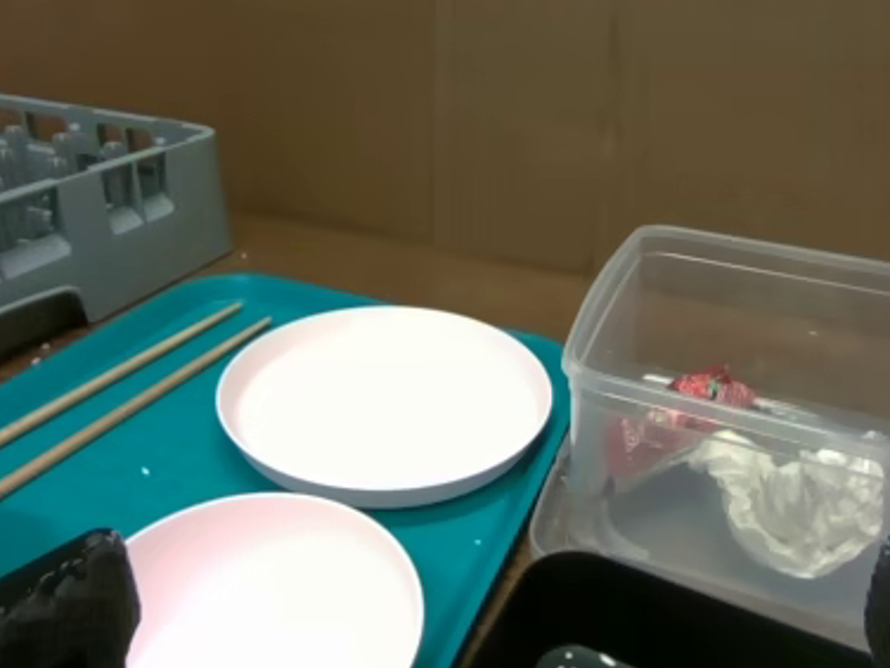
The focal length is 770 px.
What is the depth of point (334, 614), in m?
0.287
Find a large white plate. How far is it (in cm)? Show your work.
Location: (387, 399)
Opposite edges: (218, 406), (550, 406)
Apparent size = 550 − 218 = 332 px
True size ≈ 17.9 cm
Distance from the camera = focal length × true size ÷ apparent size = 770 × 17.9 ÷ 332 = 41.5 cm
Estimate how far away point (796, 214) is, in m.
0.570
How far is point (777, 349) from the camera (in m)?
0.449
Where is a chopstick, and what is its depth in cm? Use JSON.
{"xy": [43, 413], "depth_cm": 41.7}
